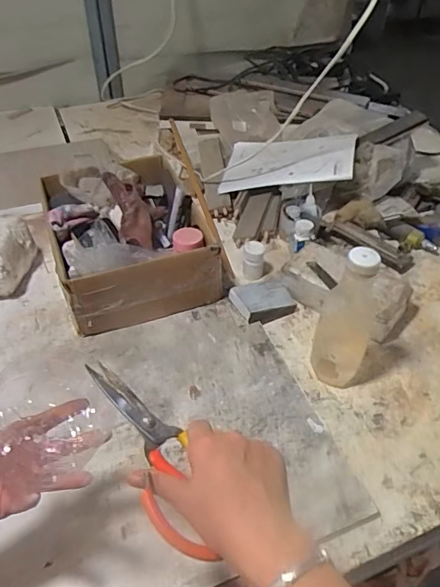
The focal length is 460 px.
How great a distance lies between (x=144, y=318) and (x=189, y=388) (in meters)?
0.154

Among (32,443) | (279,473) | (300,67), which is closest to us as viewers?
(279,473)

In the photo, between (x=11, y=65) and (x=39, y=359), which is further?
(x=11, y=65)

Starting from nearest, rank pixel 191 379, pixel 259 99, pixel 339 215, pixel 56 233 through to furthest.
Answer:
pixel 191 379 < pixel 56 233 < pixel 339 215 < pixel 259 99

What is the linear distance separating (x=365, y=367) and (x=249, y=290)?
0.236 metres

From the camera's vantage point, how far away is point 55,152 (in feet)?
4.360

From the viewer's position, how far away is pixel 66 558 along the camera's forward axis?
1.692 ft

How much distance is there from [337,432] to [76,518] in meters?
0.358

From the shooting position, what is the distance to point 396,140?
1052 mm

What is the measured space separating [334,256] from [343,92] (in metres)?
0.790

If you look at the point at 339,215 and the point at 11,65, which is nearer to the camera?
the point at 339,215

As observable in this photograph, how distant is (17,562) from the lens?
20.14 inches

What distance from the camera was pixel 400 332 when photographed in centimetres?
79.2

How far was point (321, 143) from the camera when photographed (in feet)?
3.558

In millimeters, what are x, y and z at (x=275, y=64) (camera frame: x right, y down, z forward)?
(187, -774, 1566)

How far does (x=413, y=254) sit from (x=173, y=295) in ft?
1.668

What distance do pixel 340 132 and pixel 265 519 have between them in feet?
3.351

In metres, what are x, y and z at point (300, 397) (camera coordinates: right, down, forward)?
(0.118, 0.153, 0.679)

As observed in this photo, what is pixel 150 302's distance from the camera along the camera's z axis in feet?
2.480

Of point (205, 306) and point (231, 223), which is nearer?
point (205, 306)

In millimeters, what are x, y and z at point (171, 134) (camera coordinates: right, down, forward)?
(-138, -457, 1328)

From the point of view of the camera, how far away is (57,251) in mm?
736

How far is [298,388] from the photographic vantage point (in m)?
0.691
